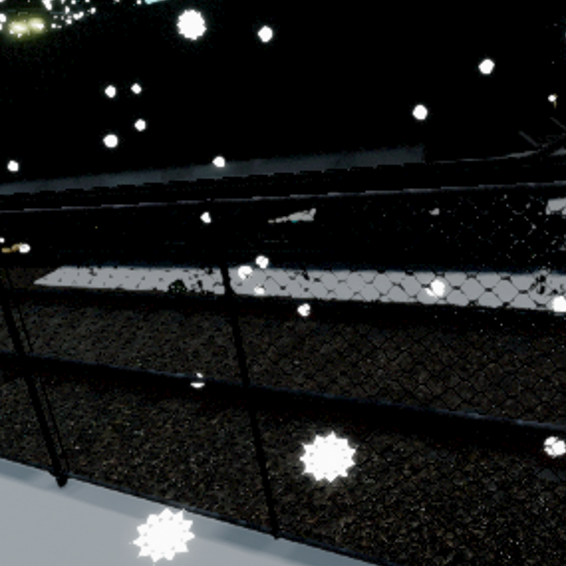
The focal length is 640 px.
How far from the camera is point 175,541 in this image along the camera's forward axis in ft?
4.95

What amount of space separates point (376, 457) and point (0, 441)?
3568 mm

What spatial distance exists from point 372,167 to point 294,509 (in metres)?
5.40

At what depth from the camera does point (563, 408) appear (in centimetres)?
461

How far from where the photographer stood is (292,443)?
4.77 meters

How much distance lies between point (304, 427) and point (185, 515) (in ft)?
3.71

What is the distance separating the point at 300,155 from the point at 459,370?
468 cm

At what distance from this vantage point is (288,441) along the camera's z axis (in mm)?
4799

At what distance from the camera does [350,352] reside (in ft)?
20.8

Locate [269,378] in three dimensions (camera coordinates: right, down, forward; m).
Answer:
(-0.11, 0.94, 6.04)

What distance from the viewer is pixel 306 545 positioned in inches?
145

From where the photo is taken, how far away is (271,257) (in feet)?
34.2

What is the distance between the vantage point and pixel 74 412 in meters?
6.06

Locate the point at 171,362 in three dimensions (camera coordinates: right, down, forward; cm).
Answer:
(-117, 89, 688)

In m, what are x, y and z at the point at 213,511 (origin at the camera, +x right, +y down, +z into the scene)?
(-0.46, 1.59, 4.31)

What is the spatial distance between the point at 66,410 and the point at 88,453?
0.92 metres

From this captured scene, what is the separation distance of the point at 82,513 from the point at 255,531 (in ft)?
4.53

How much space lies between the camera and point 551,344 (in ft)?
18.7
